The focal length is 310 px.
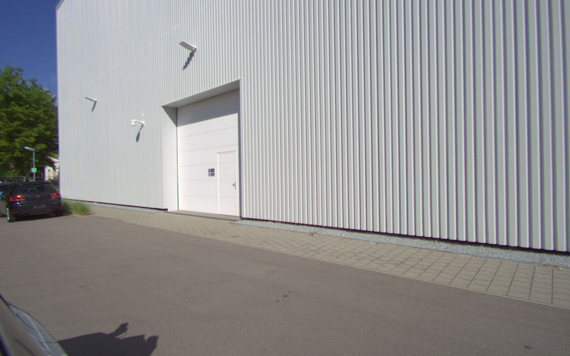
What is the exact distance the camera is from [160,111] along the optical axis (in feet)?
42.1

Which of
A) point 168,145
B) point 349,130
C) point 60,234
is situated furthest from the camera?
point 168,145

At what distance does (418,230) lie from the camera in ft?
20.0

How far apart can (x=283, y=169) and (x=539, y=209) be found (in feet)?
17.7

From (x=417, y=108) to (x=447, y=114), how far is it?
55 centimetres

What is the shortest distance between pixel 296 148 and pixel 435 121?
3373 millimetres

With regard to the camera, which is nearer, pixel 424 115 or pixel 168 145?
pixel 424 115

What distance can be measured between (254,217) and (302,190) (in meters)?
1.95

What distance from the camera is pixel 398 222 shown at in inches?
249

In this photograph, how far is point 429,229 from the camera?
19.5ft

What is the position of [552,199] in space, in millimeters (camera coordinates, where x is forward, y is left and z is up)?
(4793, -4116, -322)

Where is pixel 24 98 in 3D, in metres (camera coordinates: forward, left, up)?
(34.49, 29.73, 8.82)

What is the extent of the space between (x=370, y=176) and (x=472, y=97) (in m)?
2.36

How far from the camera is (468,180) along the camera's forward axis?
556 cm

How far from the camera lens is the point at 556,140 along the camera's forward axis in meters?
4.78

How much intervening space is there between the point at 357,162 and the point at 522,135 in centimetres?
294

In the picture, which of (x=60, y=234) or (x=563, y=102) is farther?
(x=60, y=234)

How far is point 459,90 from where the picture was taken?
5603 mm

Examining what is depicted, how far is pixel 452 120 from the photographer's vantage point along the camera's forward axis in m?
5.70

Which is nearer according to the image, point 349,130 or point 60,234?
point 349,130

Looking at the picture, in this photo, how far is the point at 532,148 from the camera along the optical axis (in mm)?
4961

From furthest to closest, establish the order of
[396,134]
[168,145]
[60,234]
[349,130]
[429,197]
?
[168,145], [60,234], [349,130], [396,134], [429,197]

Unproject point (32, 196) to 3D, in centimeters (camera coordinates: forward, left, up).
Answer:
(1130, 943, -67)
